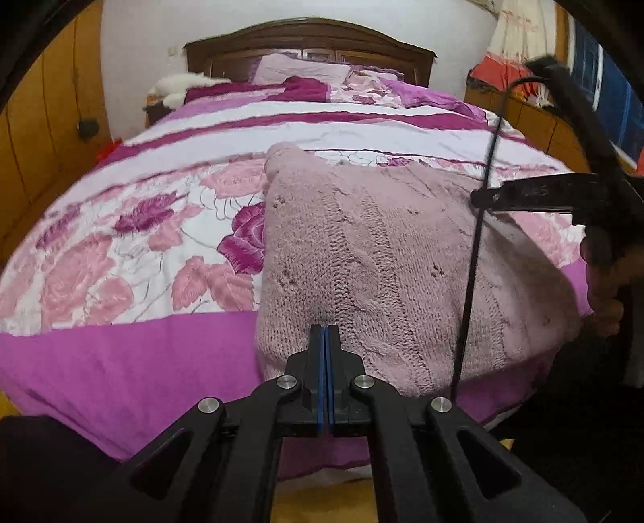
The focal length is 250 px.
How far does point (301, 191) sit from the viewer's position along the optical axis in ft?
0.517

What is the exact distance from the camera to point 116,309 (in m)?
0.142

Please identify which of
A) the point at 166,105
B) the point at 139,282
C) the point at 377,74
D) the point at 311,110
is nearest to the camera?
the point at 139,282

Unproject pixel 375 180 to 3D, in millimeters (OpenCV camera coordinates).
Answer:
(43, -74, 190)

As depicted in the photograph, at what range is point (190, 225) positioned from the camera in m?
0.202

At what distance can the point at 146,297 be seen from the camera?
15.1 cm

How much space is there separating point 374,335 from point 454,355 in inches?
1.95

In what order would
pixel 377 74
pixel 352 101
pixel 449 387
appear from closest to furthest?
pixel 449 387 → pixel 352 101 → pixel 377 74

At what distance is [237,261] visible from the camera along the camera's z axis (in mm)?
177

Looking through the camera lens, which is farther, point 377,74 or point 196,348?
point 377,74

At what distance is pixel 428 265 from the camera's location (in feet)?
0.453

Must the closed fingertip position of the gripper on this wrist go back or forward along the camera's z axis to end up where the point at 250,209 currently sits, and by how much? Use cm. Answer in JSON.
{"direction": "forward", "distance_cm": 9.2}

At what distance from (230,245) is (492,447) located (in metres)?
0.200

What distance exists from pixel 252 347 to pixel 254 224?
0.111 metres

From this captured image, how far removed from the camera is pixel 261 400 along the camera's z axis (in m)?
0.066

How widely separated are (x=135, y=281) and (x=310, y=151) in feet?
1.004

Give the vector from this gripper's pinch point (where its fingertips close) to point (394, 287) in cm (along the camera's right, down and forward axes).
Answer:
(3.9, -2.6, 0.0)

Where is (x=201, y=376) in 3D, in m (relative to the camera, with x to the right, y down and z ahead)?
(-0.072, 0.062, 0.125)

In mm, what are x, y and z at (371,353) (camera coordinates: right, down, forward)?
(24, 40, 114)

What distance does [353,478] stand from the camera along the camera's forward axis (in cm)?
14.5

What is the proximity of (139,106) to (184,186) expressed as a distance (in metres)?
2.264

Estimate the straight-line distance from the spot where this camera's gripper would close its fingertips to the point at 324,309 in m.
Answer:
0.017

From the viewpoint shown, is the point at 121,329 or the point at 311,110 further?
the point at 311,110

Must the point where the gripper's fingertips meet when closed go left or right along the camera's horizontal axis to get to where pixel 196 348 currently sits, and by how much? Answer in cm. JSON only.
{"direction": "left", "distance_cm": 7.8}

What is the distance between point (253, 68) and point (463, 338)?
79.95 inches

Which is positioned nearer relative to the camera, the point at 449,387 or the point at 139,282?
the point at 449,387

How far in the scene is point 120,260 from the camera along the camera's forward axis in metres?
0.173
